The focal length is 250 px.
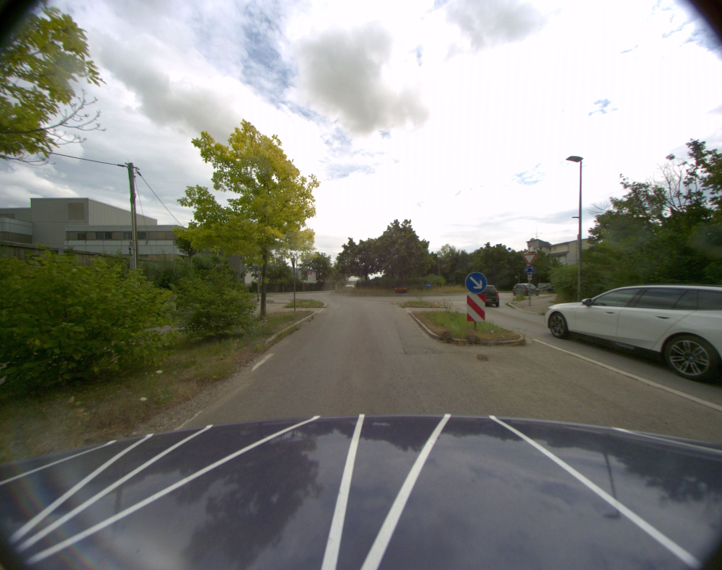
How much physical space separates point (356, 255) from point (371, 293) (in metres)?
7.51

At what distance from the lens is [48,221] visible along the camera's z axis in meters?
51.6

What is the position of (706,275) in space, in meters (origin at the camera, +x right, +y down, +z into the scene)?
(10.53, -0.38, 7.76)

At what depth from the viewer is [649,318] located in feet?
14.8

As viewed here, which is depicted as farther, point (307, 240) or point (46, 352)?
point (307, 240)

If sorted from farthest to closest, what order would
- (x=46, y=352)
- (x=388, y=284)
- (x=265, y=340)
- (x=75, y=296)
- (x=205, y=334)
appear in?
(x=388, y=284), (x=265, y=340), (x=205, y=334), (x=75, y=296), (x=46, y=352)

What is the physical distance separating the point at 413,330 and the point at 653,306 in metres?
5.20

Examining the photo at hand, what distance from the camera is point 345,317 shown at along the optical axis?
12.2 meters

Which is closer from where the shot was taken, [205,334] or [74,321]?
[74,321]

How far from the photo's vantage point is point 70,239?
47.7m

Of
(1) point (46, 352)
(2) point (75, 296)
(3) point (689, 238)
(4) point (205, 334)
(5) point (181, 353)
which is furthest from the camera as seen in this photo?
(3) point (689, 238)

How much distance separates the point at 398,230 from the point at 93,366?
109 ft

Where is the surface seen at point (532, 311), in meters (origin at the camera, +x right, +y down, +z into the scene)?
(9.24, 1.25, 13.77)

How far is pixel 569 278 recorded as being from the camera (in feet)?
49.6

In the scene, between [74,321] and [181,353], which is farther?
[181,353]

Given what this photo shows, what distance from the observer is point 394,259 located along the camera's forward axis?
36.6m

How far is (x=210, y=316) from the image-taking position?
597 centimetres

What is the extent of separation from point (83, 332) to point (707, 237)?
48.9ft

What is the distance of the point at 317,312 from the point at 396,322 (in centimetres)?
591

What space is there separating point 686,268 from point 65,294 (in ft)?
48.0

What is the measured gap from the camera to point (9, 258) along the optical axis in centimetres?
850

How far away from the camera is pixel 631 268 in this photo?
9.81 meters

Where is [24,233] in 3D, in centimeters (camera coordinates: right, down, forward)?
(-6662, -1068, 4996)
